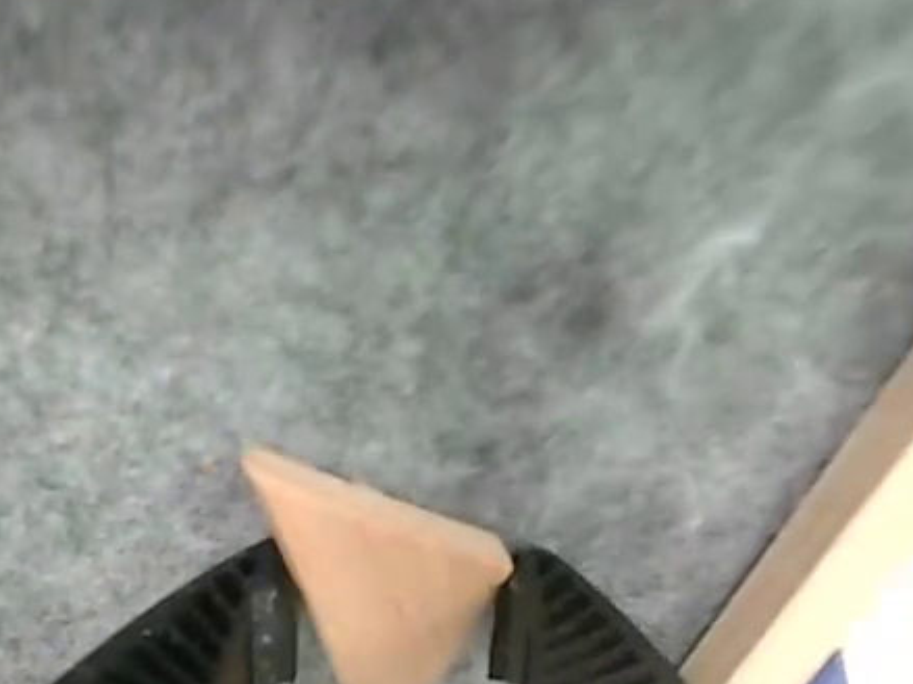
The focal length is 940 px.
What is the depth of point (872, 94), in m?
0.106
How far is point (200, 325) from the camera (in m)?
0.110
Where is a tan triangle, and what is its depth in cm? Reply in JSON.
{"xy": [398, 579], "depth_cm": 11.9}
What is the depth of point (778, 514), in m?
0.129
